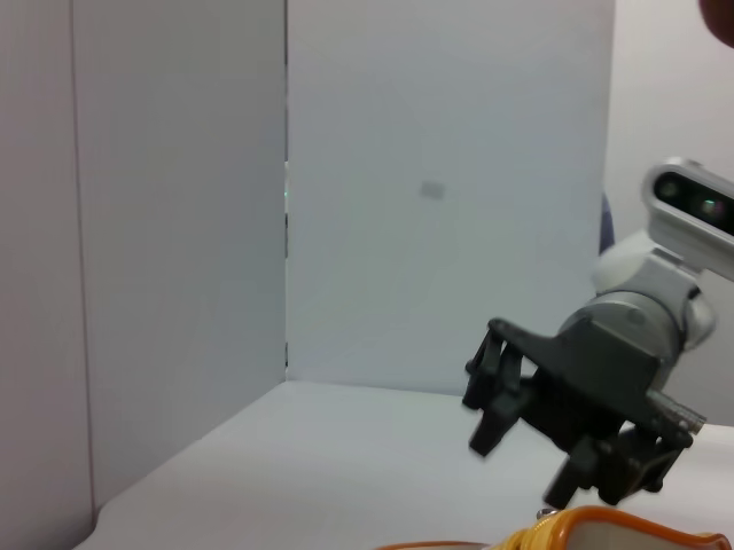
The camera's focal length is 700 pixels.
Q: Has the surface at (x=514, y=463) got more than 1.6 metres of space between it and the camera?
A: no
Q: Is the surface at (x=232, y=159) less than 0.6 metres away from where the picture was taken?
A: no
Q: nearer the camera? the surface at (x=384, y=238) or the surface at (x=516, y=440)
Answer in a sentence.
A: The surface at (x=516, y=440) is the nearer one.
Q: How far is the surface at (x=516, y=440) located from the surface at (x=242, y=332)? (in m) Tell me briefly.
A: ~0.342 metres
